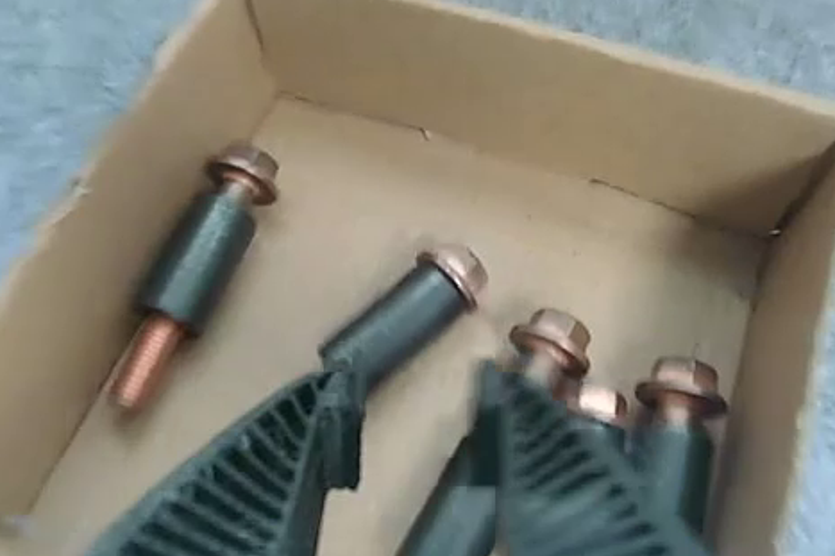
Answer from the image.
Query: Can I get the width of the dark cylindrical metal sleeve at x=197, y=263? Give it in cm.
Result: 1.8cm.
Query: How long is the dark cylindrical metal sleeve at x=197, y=263, measured along its longest visible side?
Options: 5.4cm | 3.4cm | 2.1cm
Result: 3.4cm
